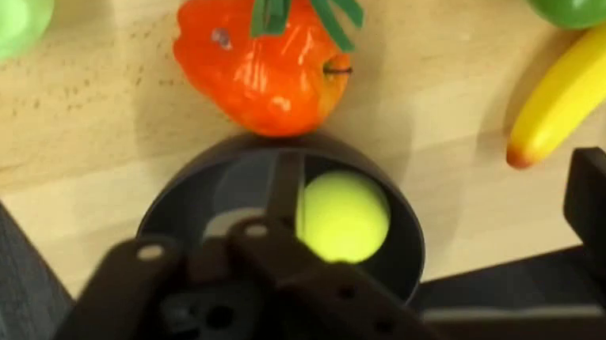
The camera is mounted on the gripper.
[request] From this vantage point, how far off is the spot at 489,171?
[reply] 38.2 cm
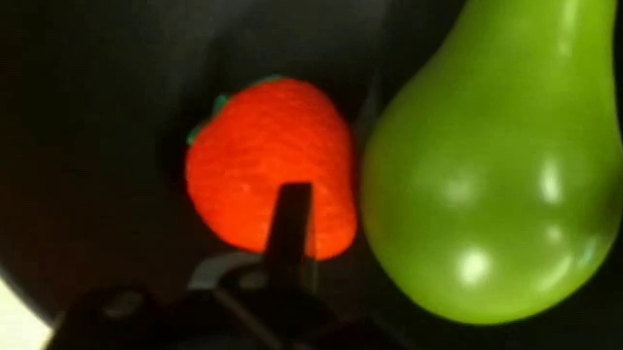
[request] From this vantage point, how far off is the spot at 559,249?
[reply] 17.2 cm
